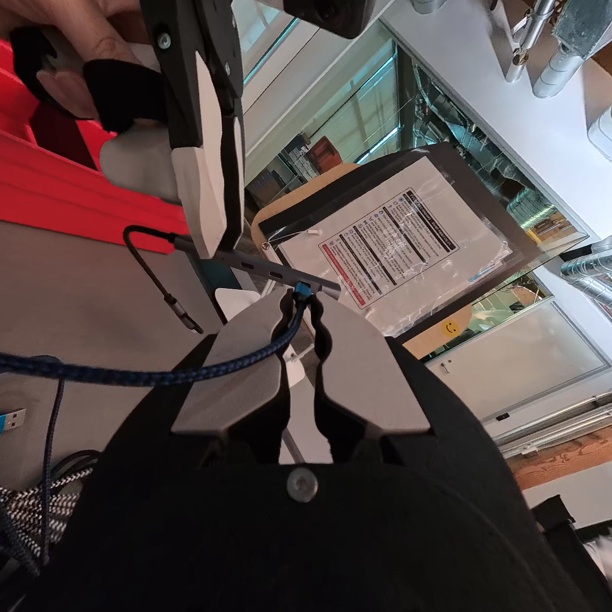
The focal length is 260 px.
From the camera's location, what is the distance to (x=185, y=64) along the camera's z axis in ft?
0.343

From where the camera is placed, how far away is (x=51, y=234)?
28.6cm

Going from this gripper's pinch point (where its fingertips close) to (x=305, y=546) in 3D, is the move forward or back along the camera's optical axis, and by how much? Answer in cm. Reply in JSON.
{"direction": "back", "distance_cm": 10.3}

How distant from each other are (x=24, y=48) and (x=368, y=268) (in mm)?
372

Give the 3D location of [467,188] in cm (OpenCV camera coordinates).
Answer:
(26.9, -19.6, 42.9)

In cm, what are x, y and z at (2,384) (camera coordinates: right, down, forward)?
(-22.4, 5.8, 19.0)

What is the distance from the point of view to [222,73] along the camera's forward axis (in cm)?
14.2

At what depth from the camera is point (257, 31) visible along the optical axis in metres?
2.494

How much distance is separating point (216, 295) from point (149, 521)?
0.445m

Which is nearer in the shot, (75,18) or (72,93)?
(75,18)

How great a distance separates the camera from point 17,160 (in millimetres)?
210

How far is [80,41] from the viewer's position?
11.2 cm

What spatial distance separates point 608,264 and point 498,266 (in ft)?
9.666

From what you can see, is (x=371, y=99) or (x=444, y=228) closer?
(x=444, y=228)

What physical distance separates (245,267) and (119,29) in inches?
5.43

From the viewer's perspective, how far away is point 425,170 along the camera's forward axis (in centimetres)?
41.8

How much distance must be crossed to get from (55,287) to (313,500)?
13.11 inches

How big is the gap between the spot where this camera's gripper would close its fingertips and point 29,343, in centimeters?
24.4

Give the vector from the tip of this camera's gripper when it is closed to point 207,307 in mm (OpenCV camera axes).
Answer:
(-164, 9, 287)

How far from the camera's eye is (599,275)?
257.4cm

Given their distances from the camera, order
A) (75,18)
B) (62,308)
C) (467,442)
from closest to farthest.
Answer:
1. (467,442)
2. (75,18)
3. (62,308)

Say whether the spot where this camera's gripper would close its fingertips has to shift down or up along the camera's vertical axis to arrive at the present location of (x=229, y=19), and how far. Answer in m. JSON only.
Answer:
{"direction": "up", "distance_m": 0.158}

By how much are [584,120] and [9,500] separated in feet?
11.152

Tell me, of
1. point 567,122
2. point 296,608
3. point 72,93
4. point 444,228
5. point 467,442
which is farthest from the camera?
point 567,122

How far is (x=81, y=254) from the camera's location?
30.1 cm

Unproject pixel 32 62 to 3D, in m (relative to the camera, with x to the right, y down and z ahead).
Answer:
(-0.145, -0.129, 0.136)

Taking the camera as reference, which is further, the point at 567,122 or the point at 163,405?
the point at 567,122
